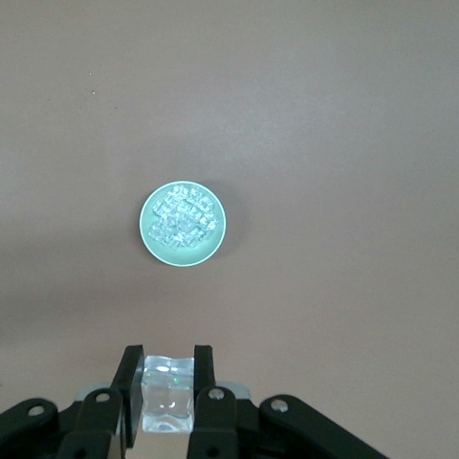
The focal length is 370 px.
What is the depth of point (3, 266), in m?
0.639
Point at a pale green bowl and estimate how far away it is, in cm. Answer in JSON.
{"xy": [183, 257], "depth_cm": 60.6}
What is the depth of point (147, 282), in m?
0.647
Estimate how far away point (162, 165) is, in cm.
61.6
